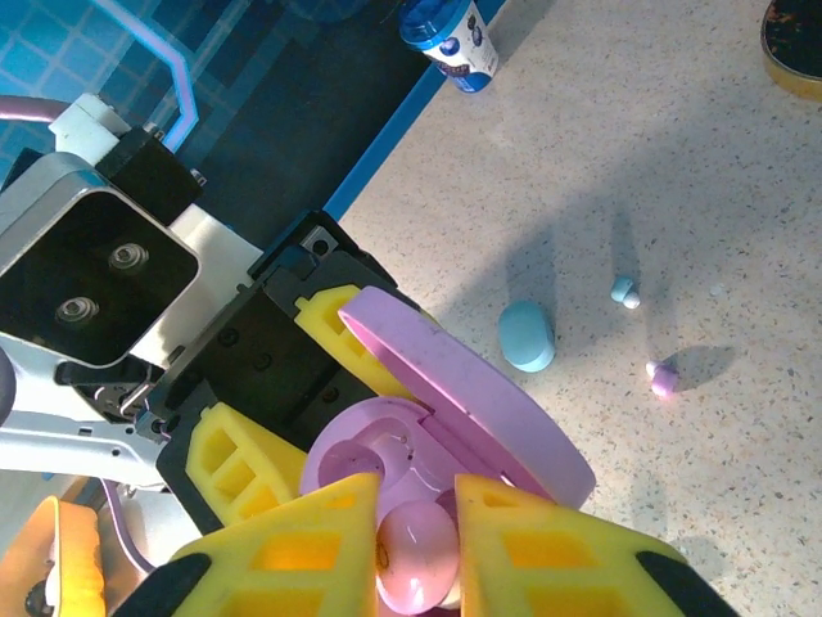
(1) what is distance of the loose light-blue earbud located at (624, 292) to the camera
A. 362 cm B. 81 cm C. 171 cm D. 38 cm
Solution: D.
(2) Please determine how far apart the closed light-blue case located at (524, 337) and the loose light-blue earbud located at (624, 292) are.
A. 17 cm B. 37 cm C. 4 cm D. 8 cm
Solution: D.
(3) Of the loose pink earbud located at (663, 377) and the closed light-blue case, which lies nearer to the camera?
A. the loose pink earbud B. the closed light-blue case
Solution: A.
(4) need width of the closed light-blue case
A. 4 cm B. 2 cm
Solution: A.
